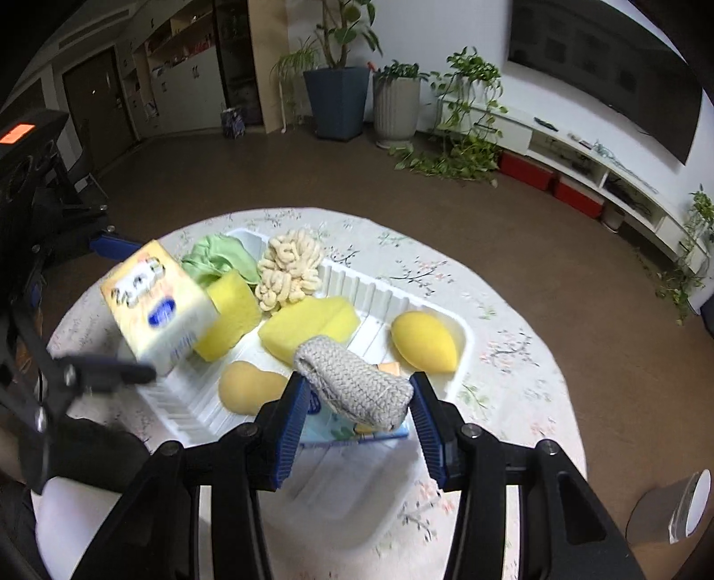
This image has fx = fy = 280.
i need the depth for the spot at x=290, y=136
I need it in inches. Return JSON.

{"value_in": 68.8}

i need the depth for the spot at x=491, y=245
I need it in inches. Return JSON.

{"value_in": 39.0}

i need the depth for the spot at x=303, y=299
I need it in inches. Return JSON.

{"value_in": 8.6}

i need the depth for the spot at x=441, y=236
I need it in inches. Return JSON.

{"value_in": 40.1}

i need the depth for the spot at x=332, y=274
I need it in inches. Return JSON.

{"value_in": 9.5}

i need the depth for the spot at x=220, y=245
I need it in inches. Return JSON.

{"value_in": 8.2}

